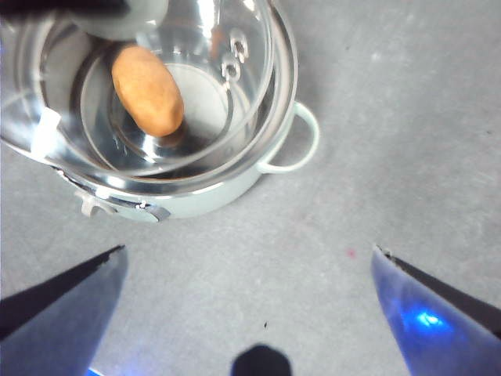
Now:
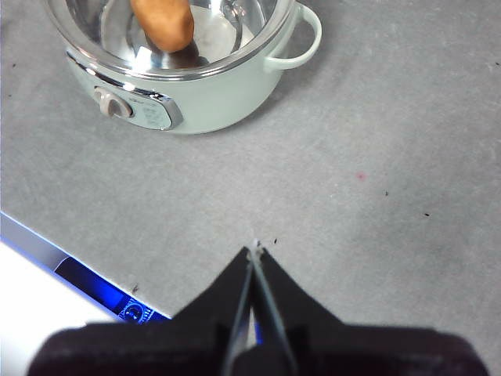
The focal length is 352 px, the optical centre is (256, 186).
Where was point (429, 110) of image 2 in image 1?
[420, 183]
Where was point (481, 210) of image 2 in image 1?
[466, 287]
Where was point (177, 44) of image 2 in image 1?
[166, 130]
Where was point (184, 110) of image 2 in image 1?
[171, 209]
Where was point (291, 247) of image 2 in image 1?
[281, 330]
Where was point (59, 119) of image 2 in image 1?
[35, 195]
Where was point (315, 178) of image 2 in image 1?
[306, 257]
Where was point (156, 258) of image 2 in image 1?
[143, 347]
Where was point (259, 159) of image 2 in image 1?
[249, 236]
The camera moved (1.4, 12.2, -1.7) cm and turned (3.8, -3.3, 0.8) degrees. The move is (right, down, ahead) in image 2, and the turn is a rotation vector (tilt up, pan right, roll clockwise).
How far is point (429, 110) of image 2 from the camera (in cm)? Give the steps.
Match in image 1: (420, 183)
Lens distortion: small
Without the rotation = (420, 183) rotated by (-3.8, 3.3, -0.8) degrees = (446, 204)
Shift in y = 204 − 110 = 94 px
Pixels from centre = 204 − 186 = 18 px
Depth = (focal length × move down − pixels from centre × move ahead) ÷ shift = (352 × 12.2 − 18 × (-1.7)) ÷ 94 = (4294.4 − (-30.6)) ÷ 94 = 4325 ÷ 94 = 46.0 cm
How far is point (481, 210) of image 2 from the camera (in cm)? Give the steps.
Match in image 1: (466, 287)
Lens distortion: small
Without the rotation = (466, 287) rotated by (-3.8, 3.3, -0.8) degrees = (501, 314)
Shift in y = 314 − 210 = 104 px
Pixels from centre = 314 − 186 = 128 px
Depth = (focal length × move down − pixels from centre × move ahead) ÷ shift = (352 × 12.2 − 128 × (-1.7)) ÷ 104 = (4294.4 − (-217.6)) ÷ 104 = 4512 ÷ 104 = 43.4 cm
